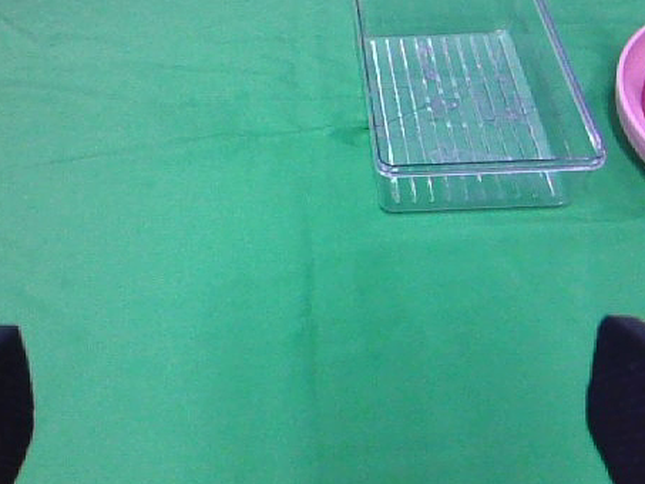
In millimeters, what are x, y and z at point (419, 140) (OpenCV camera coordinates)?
(67, -70, 480)

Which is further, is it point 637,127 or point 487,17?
point 487,17

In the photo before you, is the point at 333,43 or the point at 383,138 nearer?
the point at 383,138

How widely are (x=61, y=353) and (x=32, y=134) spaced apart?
175mm

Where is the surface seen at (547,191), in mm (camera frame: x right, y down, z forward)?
(144, -33, 453)

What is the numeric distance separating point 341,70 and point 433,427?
0.274m

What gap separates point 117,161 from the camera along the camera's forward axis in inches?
18.50

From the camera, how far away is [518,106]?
0.499m

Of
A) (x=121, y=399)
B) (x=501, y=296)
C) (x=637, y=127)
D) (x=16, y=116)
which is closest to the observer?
(x=121, y=399)

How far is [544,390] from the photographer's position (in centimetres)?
38.0

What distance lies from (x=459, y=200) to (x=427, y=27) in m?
0.168

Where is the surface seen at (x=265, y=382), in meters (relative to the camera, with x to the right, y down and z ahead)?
(-0.030, 0.074, 0.382)

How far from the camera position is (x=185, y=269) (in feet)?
1.383

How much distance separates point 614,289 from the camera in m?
0.414

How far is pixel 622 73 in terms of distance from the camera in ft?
1.574

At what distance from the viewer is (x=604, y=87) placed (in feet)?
1.674

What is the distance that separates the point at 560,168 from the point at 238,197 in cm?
19.9

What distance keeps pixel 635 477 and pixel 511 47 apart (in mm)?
469

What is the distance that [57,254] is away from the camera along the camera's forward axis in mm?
428

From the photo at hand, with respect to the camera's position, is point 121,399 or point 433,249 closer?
point 121,399

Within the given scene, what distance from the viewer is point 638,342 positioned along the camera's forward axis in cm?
10.9

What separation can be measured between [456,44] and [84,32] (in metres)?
0.294

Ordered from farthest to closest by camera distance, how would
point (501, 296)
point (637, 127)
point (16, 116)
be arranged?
1. point (16, 116)
2. point (637, 127)
3. point (501, 296)
